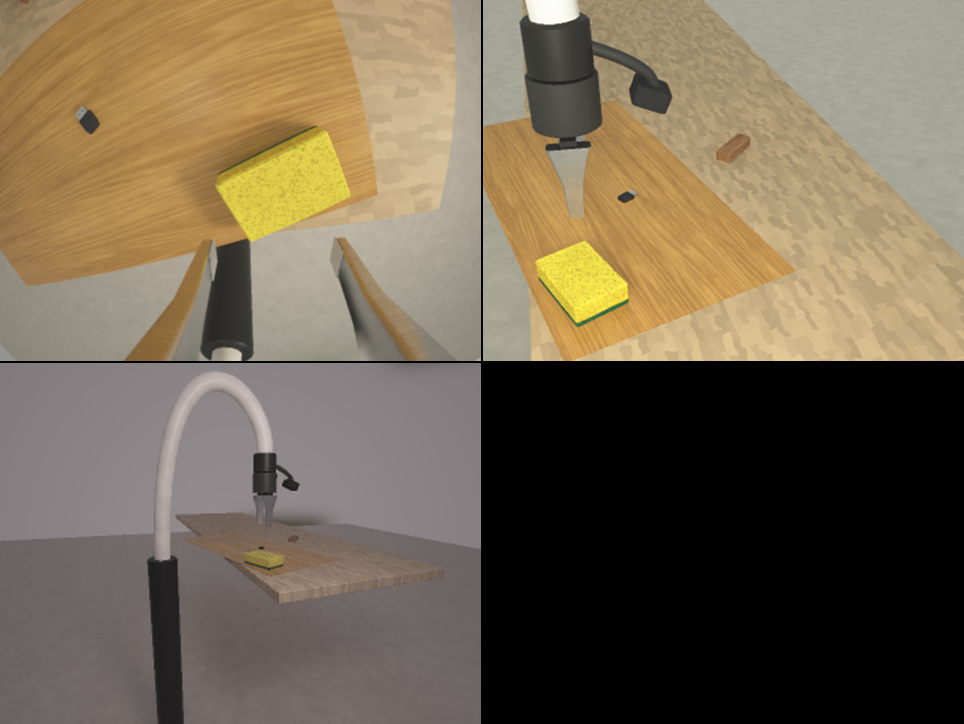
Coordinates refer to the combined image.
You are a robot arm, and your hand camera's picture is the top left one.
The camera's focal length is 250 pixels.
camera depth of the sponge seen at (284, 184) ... 21.7 cm
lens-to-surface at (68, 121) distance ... 22.8 cm
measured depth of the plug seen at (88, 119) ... 22.0 cm
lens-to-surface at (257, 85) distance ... 21.5 cm
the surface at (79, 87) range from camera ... 21.4 cm
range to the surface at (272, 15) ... 19.0 cm
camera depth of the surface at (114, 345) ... 156.9 cm
